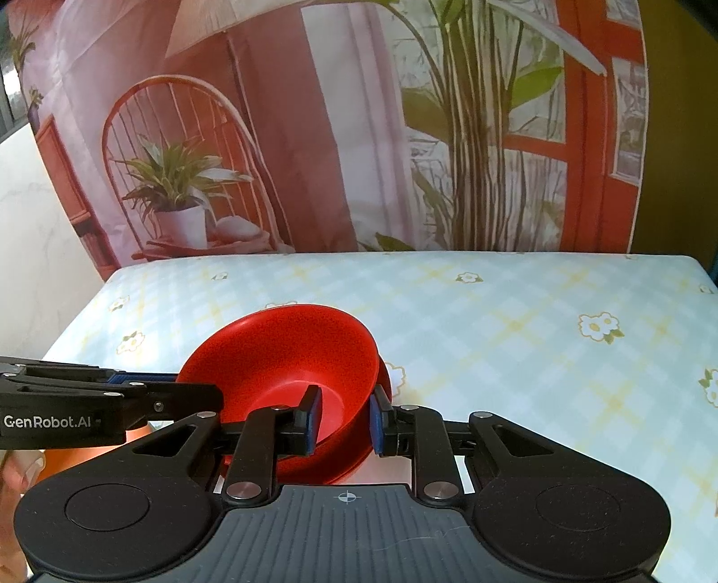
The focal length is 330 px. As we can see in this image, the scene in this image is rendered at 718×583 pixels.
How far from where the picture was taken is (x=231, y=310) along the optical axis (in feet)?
1.205

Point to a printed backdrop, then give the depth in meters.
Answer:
(314,134), 0.389 meters

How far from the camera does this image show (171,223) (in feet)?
1.900

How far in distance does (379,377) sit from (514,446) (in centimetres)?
8.4

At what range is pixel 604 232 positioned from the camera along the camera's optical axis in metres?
0.318

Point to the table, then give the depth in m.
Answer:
[538,337], 0.244 m

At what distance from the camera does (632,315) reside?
228mm

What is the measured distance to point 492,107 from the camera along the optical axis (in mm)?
288

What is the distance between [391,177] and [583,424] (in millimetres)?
348

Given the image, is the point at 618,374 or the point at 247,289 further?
the point at 247,289

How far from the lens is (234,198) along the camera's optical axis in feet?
1.642

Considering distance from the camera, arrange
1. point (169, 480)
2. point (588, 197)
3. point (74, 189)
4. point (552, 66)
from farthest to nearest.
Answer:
point (74, 189), point (588, 197), point (552, 66), point (169, 480)

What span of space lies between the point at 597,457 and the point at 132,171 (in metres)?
0.775

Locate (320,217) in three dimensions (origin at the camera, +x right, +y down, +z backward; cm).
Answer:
(-3.3, -14.0, -48.2)

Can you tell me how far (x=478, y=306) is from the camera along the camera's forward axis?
0.950 feet

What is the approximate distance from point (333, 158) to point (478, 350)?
0.305 metres

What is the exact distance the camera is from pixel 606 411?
0.176 meters

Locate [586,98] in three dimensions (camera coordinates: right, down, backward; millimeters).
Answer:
(262, -231, -233)

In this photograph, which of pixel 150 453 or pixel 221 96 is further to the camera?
pixel 221 96
